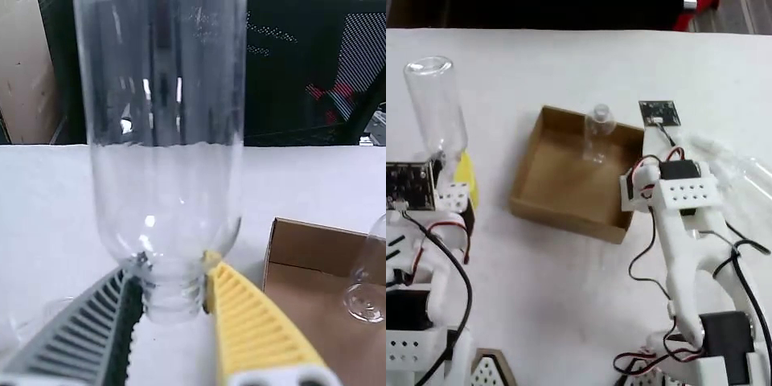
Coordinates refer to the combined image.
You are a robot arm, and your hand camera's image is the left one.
**Of the spot at pixel (x=5, y=25) and the spot at pixel (x=263, y=54), is the latter farther from the camera? (yes/no)**
No

**Which sits closer to the camera, the spot at pixel (x=316, y=106) or the spot at pixel (x=59, y=280), in this frame?**
The spot at pixel (x=59, y=280) is closest.

**What's the z-distance of the spot at pixel (x=336, y=73) from the camera?**
Estimated at 633 millimetres.

**the depth at the spot at pixel (x=300, y=96)?**
Somewhere near 662 millimetres.

**Depth to the spot at pixel (x=264, y=200), please.**
Close to 433 millimetres.

**Based on this photo, what's the distance between the spot at pixel (x=300, y=96) and the spot at pixel (x=59, y=280)?**
Roughly 522 millimetres in a straight line.

**What is the distance between the spot at pixel (x=336, y=73) and the spot at pixel (x=263, y=54), measured point to point?**
My estimate is 141 millimetres.

